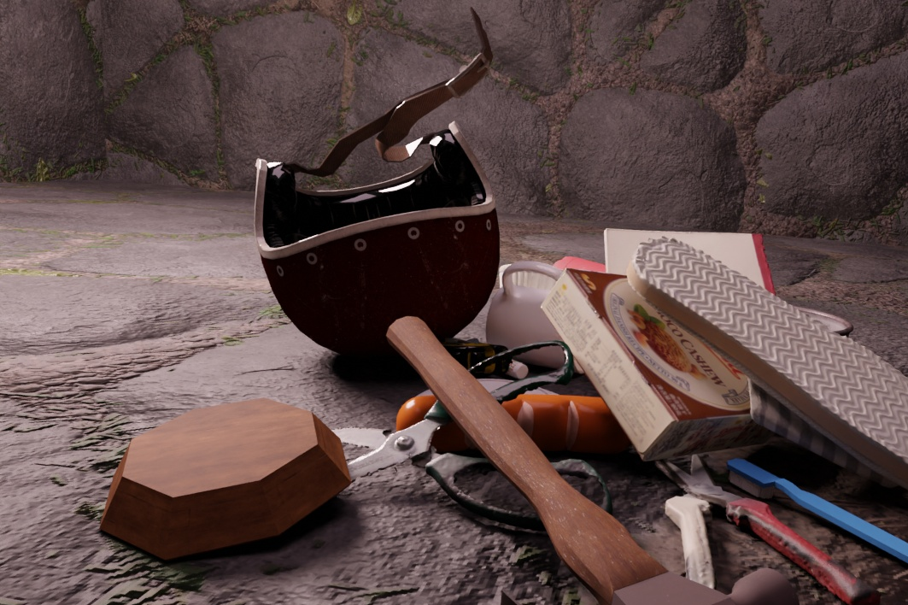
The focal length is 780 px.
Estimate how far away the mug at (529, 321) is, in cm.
74.5
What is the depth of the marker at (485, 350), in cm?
75.4
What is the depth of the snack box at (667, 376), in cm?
57.0
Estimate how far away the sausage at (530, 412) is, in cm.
53.6
